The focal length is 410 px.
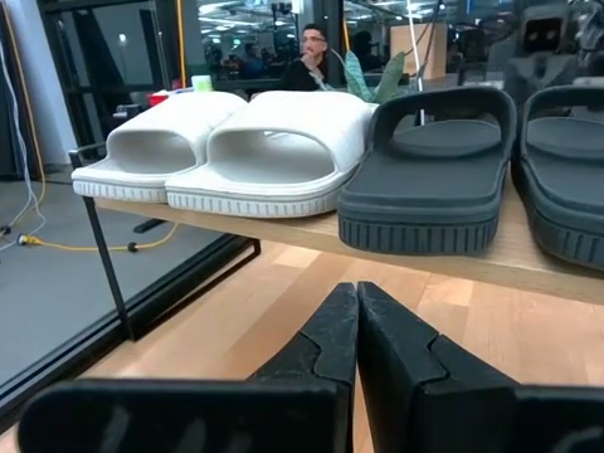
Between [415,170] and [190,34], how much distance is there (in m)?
3.76

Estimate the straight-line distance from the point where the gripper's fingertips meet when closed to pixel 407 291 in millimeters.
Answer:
346

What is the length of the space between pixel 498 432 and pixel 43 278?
2.85 meters

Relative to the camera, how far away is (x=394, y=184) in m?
0.20

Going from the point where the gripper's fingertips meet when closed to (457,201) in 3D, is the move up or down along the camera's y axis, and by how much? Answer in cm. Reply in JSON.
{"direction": "up", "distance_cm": 3.1}

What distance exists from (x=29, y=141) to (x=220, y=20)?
233.9 centimetres

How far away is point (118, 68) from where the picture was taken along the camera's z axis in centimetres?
406.6

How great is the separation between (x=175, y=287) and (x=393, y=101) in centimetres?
31.0

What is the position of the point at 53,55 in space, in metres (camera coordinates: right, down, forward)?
(-2.537, -1.744, 4.262)

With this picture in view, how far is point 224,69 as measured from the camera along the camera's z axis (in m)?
3.52

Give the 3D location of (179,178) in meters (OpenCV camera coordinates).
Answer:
(-0.077, -0.030, 0.260)

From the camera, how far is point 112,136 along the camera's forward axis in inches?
12.39

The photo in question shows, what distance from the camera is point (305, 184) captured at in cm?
23.0

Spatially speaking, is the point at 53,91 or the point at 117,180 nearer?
the point at 117,180

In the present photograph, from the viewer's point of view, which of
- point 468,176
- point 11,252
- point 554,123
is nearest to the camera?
point 468,176

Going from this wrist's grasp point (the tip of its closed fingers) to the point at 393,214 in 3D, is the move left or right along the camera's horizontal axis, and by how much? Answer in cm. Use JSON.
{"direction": "right", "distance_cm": 2.5}

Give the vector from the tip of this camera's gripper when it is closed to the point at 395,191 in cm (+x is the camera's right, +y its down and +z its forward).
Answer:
(3.0, -3.7, 8.3)

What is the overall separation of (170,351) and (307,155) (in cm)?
22.4

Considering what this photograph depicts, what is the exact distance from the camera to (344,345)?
0.227 ft

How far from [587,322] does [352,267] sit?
0.801ft

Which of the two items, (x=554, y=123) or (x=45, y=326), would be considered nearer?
(x=554, y=123)

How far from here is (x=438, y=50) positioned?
3.971 feet

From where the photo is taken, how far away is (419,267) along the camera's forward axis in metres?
0.20

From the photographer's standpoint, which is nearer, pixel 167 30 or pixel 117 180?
pixel 117 180

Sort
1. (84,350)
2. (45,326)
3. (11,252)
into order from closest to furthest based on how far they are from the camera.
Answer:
(84,350), (45,326), (11,252)

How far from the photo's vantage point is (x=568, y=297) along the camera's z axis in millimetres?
173

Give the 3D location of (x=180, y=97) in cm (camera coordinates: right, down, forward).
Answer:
(-10.0, -10.6, 34.1)
